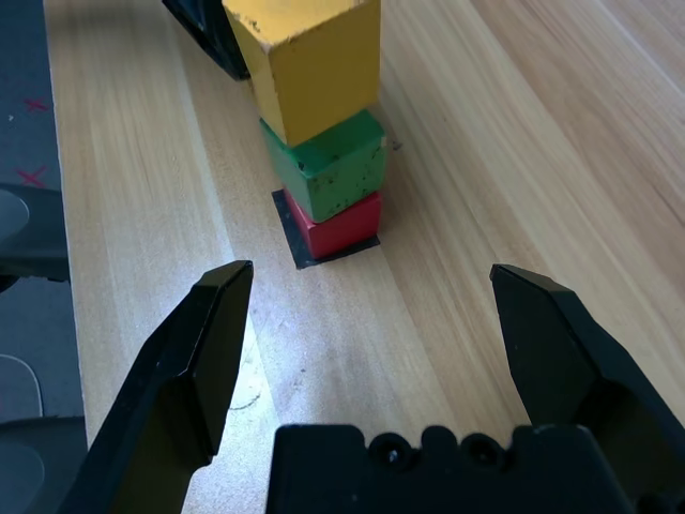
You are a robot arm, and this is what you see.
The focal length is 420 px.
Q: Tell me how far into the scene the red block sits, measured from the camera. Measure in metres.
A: 0.218 m
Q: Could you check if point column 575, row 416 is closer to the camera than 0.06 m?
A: nope
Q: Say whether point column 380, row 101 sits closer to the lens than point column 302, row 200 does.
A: nope
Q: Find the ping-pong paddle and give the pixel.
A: not in view
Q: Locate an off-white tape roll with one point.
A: not in the image
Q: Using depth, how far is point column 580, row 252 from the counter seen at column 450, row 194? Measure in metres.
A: 0.079 m
